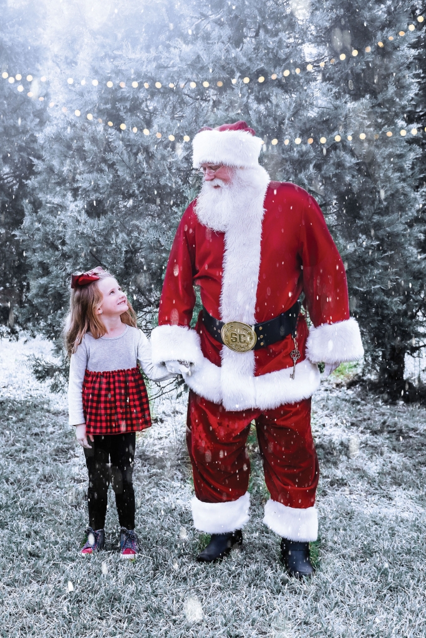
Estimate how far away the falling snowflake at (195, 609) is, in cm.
224.2
